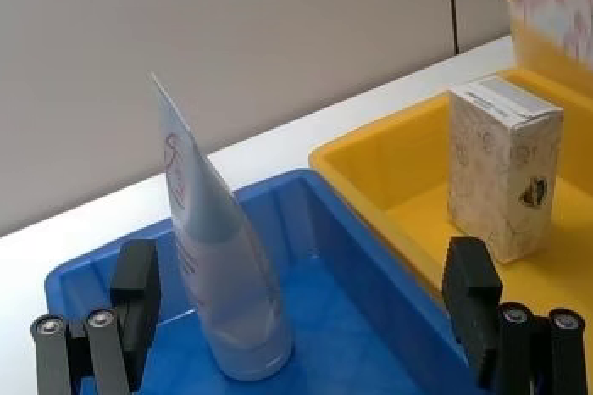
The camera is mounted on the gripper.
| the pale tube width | 4 cm |
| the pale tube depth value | 32 cm |
